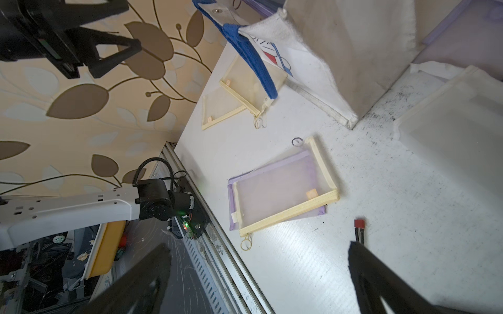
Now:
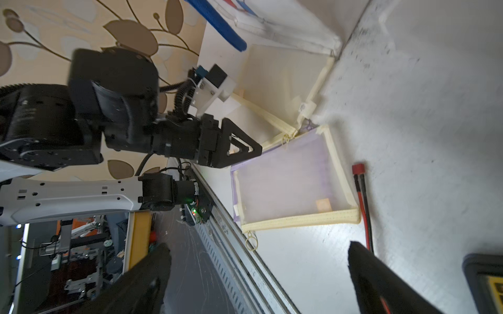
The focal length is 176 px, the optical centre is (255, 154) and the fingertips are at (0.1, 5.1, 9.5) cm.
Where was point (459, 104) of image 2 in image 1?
[437, 194]
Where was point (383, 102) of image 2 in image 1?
[384, 176]
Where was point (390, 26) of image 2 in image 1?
[401, 128]
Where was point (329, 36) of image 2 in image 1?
[349, 112]
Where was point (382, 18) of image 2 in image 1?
[397, 122]
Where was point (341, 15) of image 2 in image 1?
[361, 100]
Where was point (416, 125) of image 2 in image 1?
[406, 200]
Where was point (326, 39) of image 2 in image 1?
[345, 112]
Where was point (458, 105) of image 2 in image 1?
[436, 195]
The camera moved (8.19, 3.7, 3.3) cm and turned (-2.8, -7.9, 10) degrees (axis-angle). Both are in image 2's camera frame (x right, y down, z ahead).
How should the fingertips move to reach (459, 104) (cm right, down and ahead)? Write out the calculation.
Match in image 1: (437, 194)
Lens distortion: small, but non-square pixels can throw off triangulation
Depth ≈ 16.1 cm
Right of the camera ≈ 18.7 cm
Down from the camera ≈ -4.2 cm
Offset = (right, down, depth) − fingertips = (18.7, -4.2, 16.1) − (0.1, 5.1, 9.5) = (18.6, -9.3, 6.6) cm
Would closing now pinch that exact spot? no
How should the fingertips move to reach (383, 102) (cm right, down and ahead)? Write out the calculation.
Match in image 1: (384, 176)
Lens distortion: small
Without the rotation = (384, 176) rotated by (2.8, 7.9, -10) degrees = (427, 142)
Shift in x = 427 − 383 = 44 px
Pixels from centre = 427 − 255 = 172 px
Depth = (focal length × move right − pixels from centre × move ahead) / shift = (176 × 8.19 − 172 × 3.3) / 44 = (1441.44 − 567.6) / 44 = 873.84 / 44 = 19.9 cm
Right of the camera ≈ 14.4 cm
Down from the camera ≈ -5.4 cm
Offset = (right, down, depth) − fingertips = (14.4, -5.4, 19.9) − (0.1, 5.1, 9.5) = (14.3, -10.5, 10.4) cm
Would closing now pinch that exact spot? no
